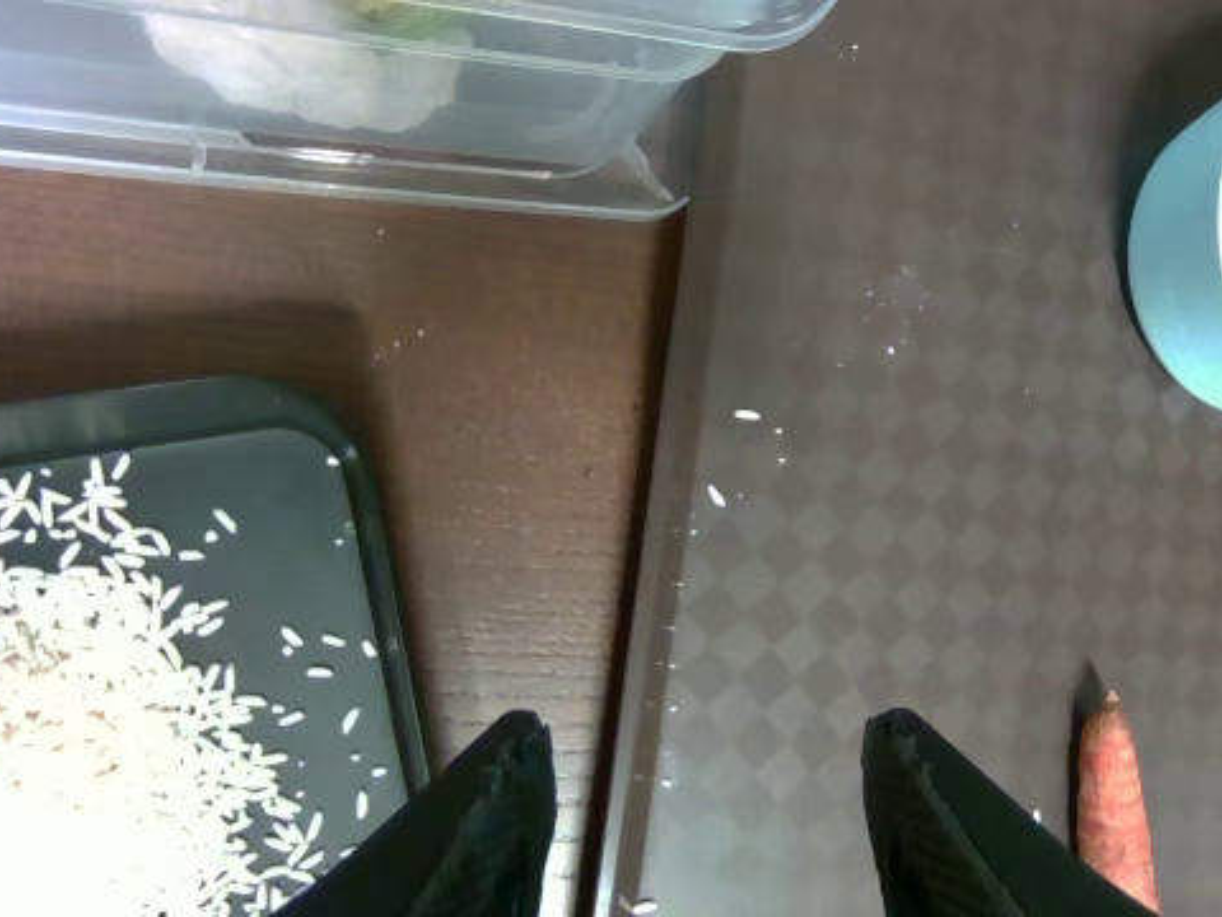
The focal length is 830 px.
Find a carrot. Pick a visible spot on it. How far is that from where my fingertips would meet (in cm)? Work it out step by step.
Where the fingertips would meet: pixel (692, 753), depth ≈ 9.5 cm
Carrot: pixel (1116, 841), depth ≈ 24.4 cm
Forward = object depth − fingertip depth = 24.4 − 9.5 = 14.9 cm
Right of the fingertips ≈ 12.5 cm
Down from the fingertips ≈ 8.0 cm
Distance = √(forward² + right² + down²) = √(14.9² + 12.5² + 8.0²) = 21.0 cm
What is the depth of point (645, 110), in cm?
17.3
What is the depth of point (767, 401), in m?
0.230
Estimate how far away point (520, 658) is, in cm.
21.4
